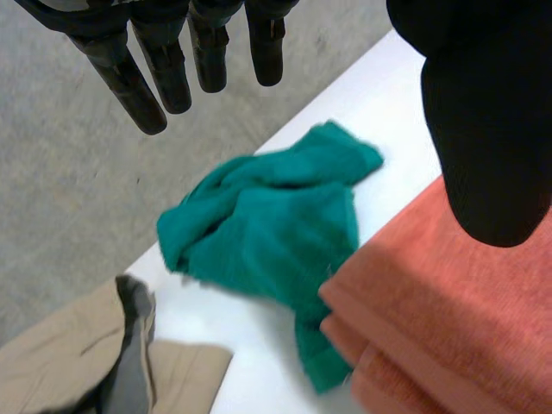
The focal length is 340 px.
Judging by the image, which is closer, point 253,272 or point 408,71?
point 253,272

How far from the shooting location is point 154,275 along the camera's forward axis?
0.46m

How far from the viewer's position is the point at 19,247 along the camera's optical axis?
0.53 meters

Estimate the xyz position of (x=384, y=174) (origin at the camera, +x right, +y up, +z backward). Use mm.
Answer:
(97, 32, -307)

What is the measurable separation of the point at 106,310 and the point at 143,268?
15.8cm

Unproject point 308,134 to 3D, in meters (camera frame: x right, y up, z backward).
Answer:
(0.042, 0.101, -0.451)

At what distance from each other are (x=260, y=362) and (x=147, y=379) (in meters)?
0.11

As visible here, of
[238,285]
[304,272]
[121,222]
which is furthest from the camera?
[121,222]

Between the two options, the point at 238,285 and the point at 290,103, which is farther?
the point at 290,103

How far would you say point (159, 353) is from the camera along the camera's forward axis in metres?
0.30

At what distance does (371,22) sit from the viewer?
0.65 metres

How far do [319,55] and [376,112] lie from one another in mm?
277

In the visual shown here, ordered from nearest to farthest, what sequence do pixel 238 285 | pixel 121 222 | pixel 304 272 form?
pixel 304 272 → pixel 238 285 → pixel 121 222

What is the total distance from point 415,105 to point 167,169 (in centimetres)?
40.9

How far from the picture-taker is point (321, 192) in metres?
0.29

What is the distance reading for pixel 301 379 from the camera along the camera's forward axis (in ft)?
0.69

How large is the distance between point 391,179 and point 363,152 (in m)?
0.04

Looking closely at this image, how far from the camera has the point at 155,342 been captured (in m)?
0.31

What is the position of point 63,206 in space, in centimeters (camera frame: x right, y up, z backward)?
(-34.4, 0.5, -54.1)

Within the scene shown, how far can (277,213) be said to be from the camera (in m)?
0.27

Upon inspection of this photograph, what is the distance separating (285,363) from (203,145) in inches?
17.77

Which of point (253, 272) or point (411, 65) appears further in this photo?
point (411, 65)

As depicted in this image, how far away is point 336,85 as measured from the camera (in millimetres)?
604
